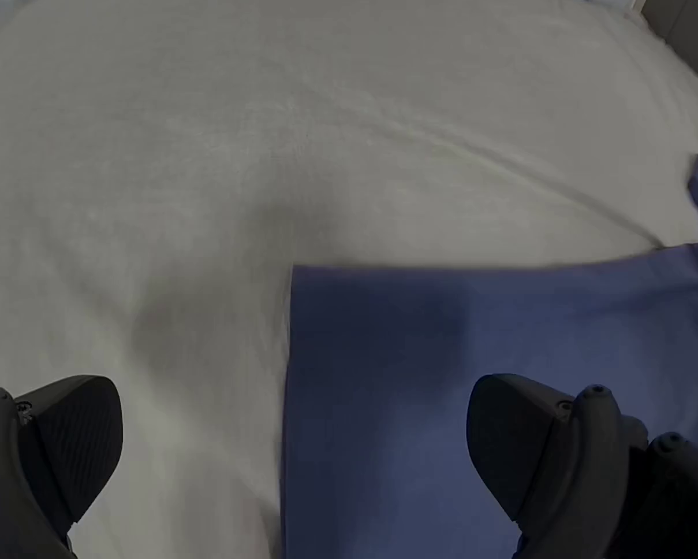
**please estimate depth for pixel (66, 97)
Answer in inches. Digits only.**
8.5

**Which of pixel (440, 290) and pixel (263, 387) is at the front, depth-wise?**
pixel (263, 387)

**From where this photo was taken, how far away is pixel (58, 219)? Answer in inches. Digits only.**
6.5

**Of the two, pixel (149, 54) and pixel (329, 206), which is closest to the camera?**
pixel (329, 206)

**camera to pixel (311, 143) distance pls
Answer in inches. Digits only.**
7.9

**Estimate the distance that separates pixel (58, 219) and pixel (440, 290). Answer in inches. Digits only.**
9.9

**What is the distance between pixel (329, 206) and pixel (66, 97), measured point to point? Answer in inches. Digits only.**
12.6

